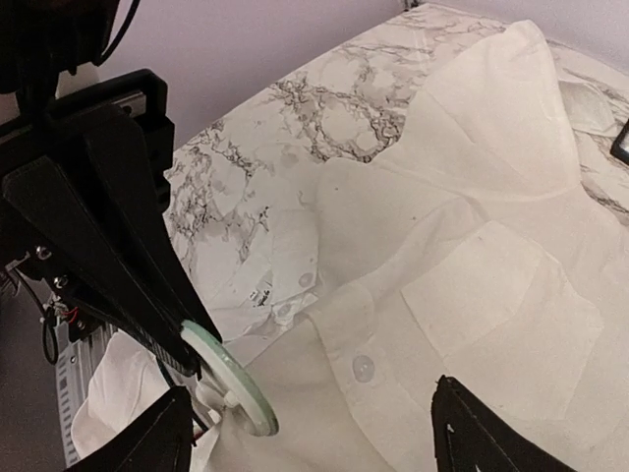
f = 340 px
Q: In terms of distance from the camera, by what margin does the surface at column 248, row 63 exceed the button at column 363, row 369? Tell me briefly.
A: The surface at column 248, row 63 is farther by 329 millimeters.
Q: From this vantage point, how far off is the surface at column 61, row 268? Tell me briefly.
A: I'd estimate 102 millimeters.
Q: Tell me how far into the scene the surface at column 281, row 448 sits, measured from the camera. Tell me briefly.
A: Close to 202 millimeters.
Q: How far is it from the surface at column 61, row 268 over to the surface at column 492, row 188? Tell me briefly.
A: They're about 298 millimeters apart.
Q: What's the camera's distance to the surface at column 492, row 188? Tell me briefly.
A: It's 258 millimeters away.
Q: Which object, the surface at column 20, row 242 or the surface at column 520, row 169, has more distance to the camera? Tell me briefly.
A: The surface at column 520, row 169, I'd say.
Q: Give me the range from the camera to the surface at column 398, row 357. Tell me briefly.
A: 219 millimeters.
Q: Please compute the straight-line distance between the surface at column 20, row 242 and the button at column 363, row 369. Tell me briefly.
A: Straight line: 215 millimeters.
